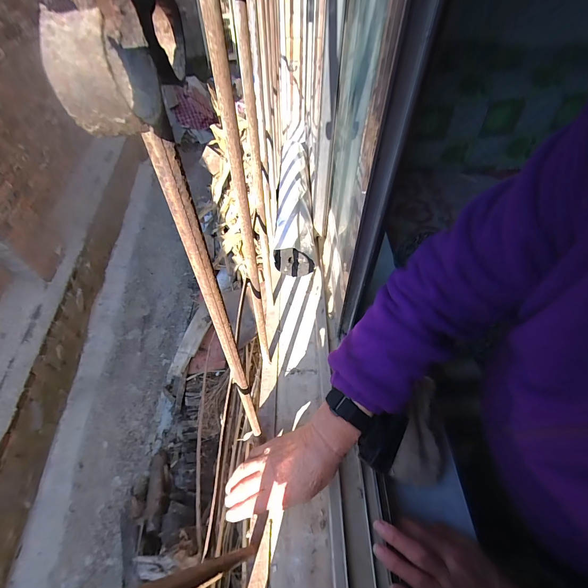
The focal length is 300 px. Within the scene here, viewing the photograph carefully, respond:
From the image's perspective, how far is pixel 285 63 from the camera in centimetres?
101.8

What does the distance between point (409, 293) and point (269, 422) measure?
0.302 metres

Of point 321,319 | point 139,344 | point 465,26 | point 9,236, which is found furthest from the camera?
point 139,344

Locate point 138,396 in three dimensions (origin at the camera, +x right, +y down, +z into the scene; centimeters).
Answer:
(-109.1, 72.2, 209.6)

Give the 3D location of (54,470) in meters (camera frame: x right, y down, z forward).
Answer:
(-1.434, 1.055, 1.789)

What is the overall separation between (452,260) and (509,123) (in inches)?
63.46

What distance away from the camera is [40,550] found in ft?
5.150

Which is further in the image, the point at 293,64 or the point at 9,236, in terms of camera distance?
the point at 9,236

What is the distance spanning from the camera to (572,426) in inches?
7.88

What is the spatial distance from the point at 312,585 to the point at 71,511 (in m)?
2.052

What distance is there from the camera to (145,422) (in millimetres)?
1985

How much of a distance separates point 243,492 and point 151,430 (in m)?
1.791

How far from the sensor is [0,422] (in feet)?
5.101

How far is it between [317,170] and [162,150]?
0.510 m

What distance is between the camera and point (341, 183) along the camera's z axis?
0.576m

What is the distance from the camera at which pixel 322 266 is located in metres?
0.655

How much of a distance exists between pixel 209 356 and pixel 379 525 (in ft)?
4.976

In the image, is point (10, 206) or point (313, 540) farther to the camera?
point (10, 206)

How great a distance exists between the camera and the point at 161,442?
5.893ft

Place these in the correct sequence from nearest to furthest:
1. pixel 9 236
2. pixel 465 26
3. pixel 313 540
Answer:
1. pixel 313 540
2. pixel 465 26
3. pixel 9 236

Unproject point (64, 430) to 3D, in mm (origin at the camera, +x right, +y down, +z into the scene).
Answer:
(-1458, 867, 1899)

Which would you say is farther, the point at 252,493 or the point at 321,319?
the point at 321,319

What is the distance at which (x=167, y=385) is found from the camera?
79.08 inches
